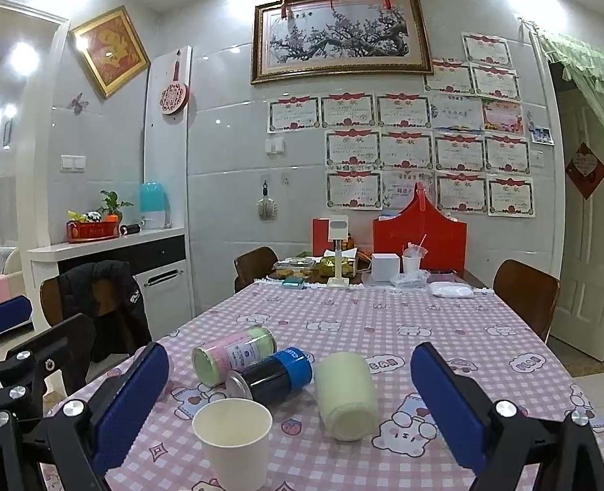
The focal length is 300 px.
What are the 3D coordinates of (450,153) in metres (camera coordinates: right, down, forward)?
(0.717, -0.449, 1.297)

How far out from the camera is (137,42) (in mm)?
1444

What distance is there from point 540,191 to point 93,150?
2352 mm

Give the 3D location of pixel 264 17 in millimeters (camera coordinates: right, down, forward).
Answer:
(-198, -1335, 1407)

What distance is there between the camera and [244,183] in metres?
1.589

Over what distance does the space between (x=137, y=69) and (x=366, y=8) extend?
4.715 ft

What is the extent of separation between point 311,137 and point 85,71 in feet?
4.357

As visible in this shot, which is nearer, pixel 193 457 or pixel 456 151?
pixel 193 457

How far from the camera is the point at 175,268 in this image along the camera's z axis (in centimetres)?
162.0

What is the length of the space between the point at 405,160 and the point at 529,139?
0.710m

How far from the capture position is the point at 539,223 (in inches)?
47.36

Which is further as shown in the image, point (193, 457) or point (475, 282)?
point (475, 282)

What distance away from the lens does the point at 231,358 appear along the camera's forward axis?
1.399 ft

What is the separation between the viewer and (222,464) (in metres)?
0.208

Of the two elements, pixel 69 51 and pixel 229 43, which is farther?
pixel 229 43

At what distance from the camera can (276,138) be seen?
151.3cm

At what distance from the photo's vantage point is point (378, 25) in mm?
1265

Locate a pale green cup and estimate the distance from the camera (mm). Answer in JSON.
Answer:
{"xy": [346, 402], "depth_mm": 298}
